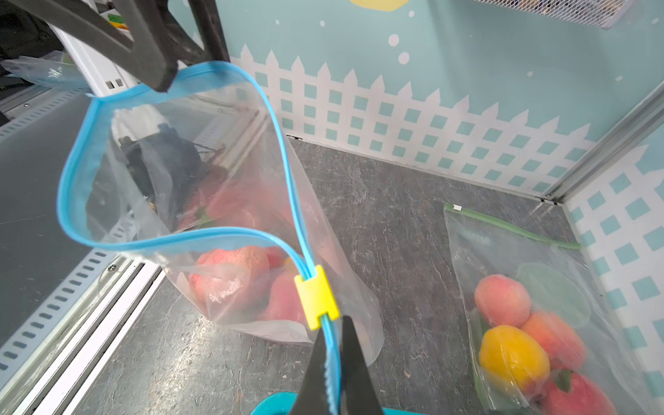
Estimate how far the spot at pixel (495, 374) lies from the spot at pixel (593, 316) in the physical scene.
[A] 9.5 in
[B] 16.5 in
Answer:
[A]
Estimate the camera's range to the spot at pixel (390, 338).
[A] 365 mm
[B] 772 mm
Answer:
[A]
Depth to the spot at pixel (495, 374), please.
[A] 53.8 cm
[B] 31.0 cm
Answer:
[B]
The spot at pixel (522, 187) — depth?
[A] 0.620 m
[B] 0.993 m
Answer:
[A]
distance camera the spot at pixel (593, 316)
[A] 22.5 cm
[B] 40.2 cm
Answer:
[B]
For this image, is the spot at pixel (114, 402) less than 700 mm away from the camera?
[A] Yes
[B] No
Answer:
[A]
